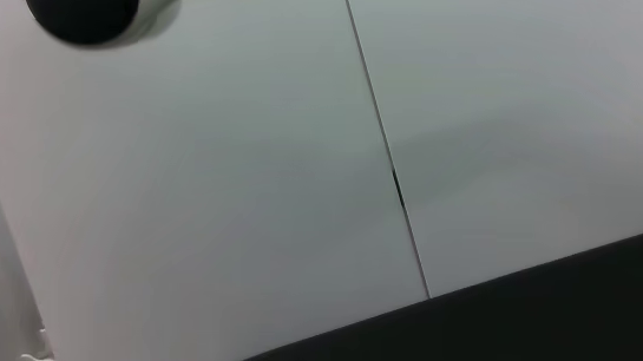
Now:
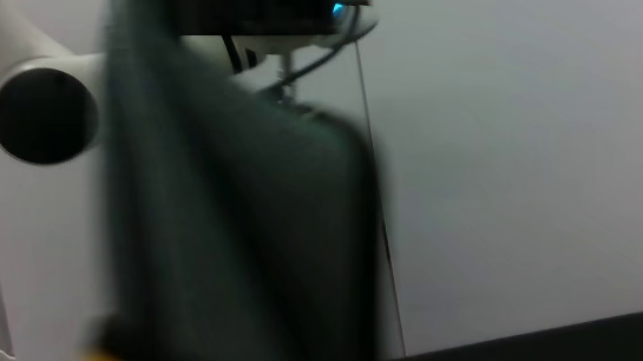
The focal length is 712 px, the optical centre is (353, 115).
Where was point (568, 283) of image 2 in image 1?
[580, 210]
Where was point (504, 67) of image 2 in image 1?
[497, 5]
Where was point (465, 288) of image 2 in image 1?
[481, 226]
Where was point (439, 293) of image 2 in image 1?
[456, 233]
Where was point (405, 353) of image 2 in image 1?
[427, 291]
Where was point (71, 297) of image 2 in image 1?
[97, 277]
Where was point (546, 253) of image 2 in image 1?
[557, 183]
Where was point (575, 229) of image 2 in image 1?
[582, 157]
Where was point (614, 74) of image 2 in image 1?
[606, 0]
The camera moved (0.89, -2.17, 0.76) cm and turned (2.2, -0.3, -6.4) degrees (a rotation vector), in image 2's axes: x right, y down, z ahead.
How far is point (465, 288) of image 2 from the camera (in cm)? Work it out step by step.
In image 1: (481, 226)
Lens distortion: small
Without the rotation = (481, 226) rotated by (-2.2, 0.3, 6.4) degrees = (471, 268)
Disparity in y = 268 - 288 = -20 px
Pixels from centre = 268 - 115 = 153 px
Depth = (focal length * move down - pixels from centre * move ahead) / disparity = (712 * (-2.17) - 153 * 0.76) / (-20) = (-1545.04 - 116.28) / (-20) = -1661.32 / (-20) = 83.1 cm
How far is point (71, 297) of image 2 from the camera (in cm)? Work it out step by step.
In image 1: (97, 277)
Lens distortion: small
Without the rotation = (97, 277) rotated by (-2.2, 0.3, 6.4) degrees = (81, 276)
Disparity in y = 276 - 297 = -21 px
Pixels from centre = 276 - 115 = 161 px
Depth = (focal length * move down - pixels from centre * move ahead) / disparity = (712 * (-2.17) - 161 * 0.76) / (-21) = (-1545.04 - 122.36) / (-21) = -1667.4 / (-21) = 79.4 cm
